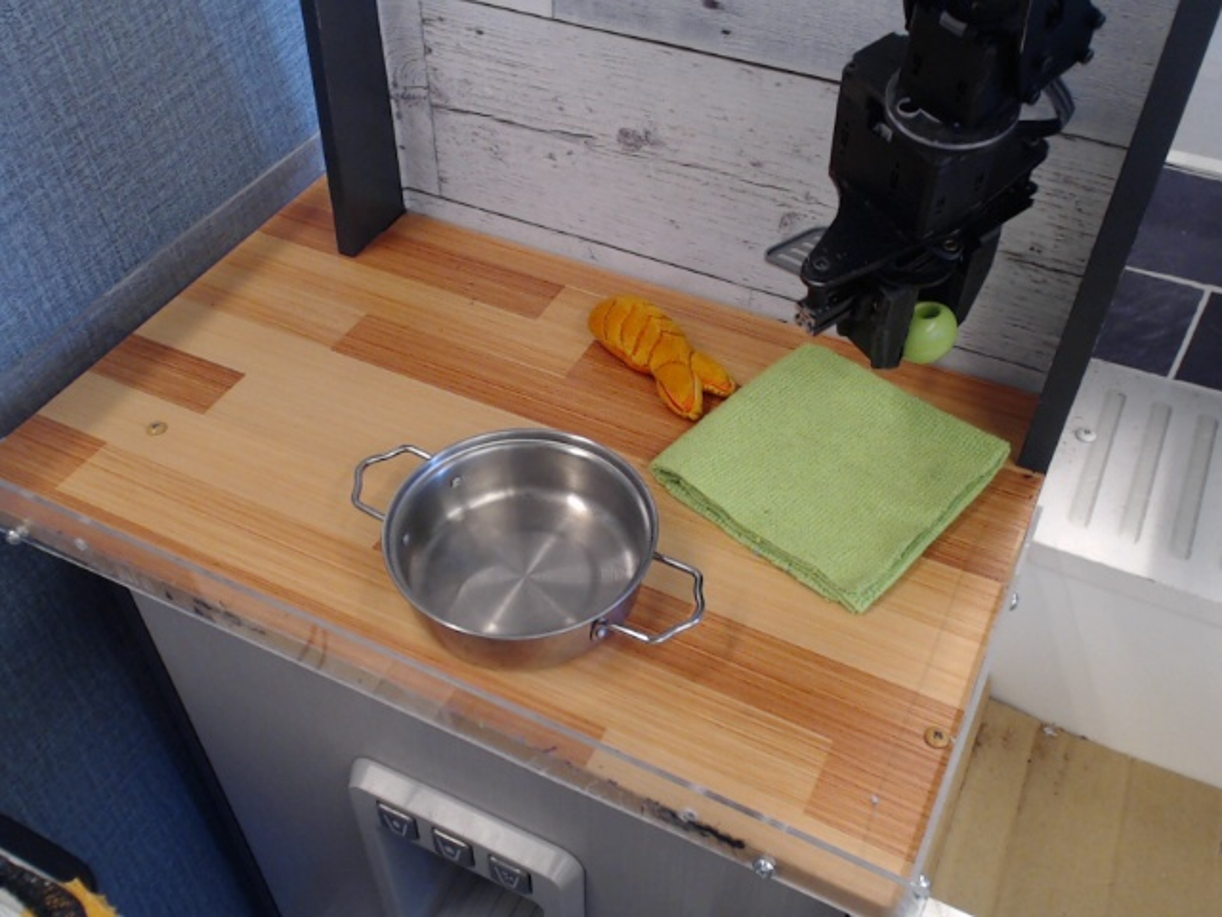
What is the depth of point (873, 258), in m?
0.38
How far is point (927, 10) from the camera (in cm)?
32.1
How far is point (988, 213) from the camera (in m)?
0.40
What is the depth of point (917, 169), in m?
0.36
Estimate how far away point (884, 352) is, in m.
0.42
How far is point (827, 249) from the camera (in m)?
0.38
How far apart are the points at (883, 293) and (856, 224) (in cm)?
2.4
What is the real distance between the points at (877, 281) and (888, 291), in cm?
0.5
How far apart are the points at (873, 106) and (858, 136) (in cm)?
1.6
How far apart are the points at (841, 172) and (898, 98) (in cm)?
4.7
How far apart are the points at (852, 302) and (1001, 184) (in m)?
0.06
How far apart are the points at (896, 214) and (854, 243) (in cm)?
1.7
